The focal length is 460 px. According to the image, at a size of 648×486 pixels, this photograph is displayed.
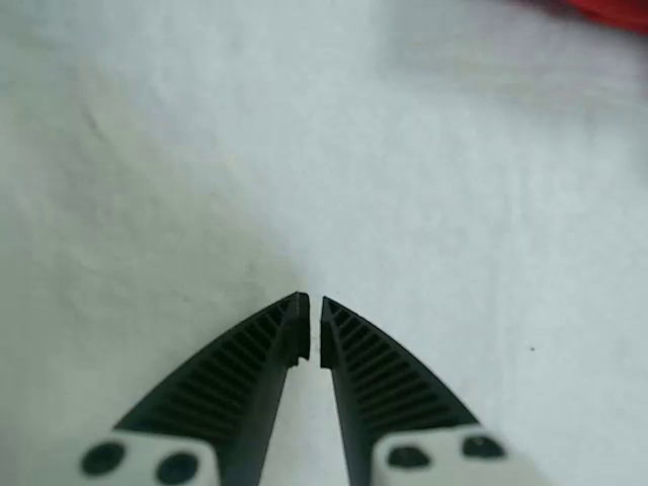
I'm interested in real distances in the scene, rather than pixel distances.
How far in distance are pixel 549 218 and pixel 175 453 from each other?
0.407 ft

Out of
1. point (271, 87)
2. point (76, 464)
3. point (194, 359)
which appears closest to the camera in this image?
point (76, 464)

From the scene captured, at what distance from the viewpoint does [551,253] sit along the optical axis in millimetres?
144

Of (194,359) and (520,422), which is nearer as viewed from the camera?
(194,359)

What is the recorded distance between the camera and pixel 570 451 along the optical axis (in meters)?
0.15

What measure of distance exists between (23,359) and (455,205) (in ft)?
0.46

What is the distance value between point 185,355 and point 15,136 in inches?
3.23

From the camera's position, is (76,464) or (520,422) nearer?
(76,464)

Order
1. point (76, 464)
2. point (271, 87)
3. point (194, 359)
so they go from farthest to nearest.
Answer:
point (271, 87), point (194, 359), point (76, 464)

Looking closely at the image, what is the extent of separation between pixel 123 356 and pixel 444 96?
0.414 feet

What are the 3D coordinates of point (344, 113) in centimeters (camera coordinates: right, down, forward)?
(0.3, -3.9, 13.9)

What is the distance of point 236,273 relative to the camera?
0.457 feet

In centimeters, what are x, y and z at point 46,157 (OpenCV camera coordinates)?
(-8.5, -2.5, 13.5)

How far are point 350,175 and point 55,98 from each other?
0.09 m

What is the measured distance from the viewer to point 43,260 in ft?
0.45

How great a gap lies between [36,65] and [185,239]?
6.7 centimetres

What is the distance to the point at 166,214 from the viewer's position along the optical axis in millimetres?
137

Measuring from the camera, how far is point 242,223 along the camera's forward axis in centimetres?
13.9

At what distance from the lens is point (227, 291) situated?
13.9cm

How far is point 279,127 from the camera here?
138 millimetres

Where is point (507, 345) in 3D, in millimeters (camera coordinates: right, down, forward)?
(55, 32, 145)

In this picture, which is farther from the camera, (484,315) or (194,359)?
(484,315)

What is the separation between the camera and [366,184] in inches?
5.52
